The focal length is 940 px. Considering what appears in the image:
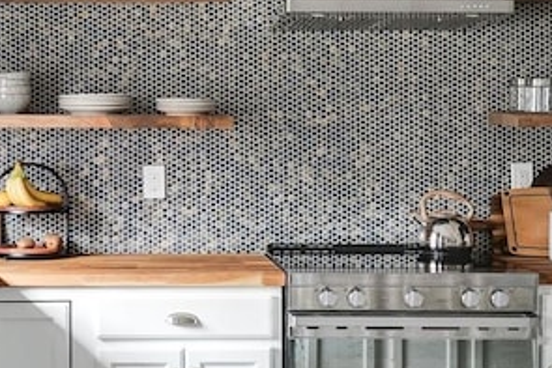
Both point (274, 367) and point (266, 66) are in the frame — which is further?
point (266, 66)

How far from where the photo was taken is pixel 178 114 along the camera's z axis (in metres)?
3.24

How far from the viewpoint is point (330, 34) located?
351cm

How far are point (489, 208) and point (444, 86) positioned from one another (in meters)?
0.48

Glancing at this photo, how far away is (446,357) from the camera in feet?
9.50

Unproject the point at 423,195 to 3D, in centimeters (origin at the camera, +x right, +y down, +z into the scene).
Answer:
(54, 4, 355)

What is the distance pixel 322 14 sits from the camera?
10.2 feet

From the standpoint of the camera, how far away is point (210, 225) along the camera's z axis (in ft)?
11.4

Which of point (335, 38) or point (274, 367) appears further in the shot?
point (335, 38)

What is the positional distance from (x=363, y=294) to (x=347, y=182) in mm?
741

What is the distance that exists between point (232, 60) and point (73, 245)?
91 cm

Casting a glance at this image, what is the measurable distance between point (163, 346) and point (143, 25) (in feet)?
4.08

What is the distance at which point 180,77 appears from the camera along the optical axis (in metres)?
3.46

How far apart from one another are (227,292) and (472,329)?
74 cm

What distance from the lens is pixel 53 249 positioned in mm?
3207

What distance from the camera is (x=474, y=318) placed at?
2904mm

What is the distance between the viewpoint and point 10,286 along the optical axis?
2.81m

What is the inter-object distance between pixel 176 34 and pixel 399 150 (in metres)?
0.93

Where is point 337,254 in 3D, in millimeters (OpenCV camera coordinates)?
(213, 248, 3334)

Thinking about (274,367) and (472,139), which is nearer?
(274,367)

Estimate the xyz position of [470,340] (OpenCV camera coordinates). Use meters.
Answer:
(0.58, 0.47, 2.91)
